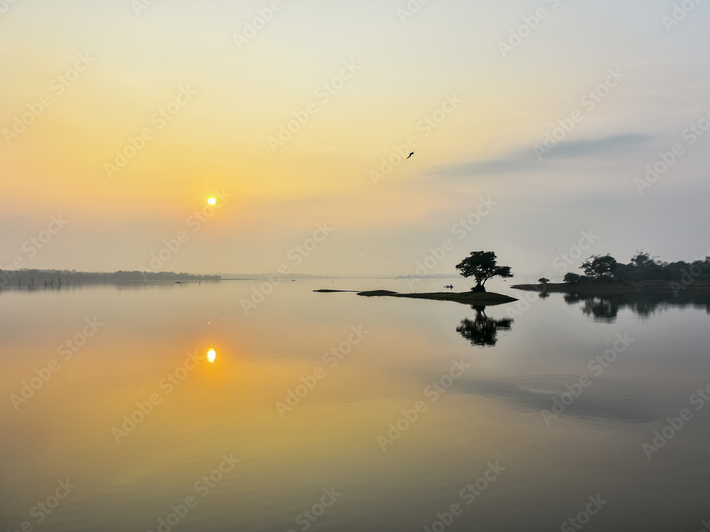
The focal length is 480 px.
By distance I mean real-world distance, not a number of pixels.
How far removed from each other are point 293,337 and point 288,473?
106 feet

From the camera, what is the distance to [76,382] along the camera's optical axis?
2828cm

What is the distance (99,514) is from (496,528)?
1052 centimetres

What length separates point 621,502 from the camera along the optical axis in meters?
13.3

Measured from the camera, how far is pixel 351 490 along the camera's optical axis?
1416cm

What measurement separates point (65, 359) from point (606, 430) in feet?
116

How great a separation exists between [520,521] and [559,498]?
1728 mm

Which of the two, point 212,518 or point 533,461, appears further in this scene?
point 533,461

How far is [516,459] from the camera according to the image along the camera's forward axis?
1623 cm

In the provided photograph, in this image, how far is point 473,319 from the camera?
221 ft

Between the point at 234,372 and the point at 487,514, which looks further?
the point at 234,372

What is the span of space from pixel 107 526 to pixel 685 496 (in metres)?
15.9

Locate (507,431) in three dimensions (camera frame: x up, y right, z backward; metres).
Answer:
(-6.61, 6.06, -18.94)

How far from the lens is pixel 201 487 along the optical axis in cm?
1442

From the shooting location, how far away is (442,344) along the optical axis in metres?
42.3

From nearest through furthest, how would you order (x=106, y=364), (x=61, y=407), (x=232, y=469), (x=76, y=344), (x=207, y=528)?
(x=207, y=528) < (x=232, y=469) < (x=61, y=407) < (x=106, y=364) < (x=76, y=344)

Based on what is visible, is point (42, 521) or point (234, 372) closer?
point (42, 521)

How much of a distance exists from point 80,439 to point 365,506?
1220cm

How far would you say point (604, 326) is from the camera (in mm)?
55924

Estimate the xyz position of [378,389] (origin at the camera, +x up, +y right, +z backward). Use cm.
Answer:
(-684, 128, -2634)

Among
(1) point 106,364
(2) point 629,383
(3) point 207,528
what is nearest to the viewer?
(3) point 207,528

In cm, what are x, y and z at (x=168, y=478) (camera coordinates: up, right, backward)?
(-668, -586, -1507)

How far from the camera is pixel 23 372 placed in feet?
101
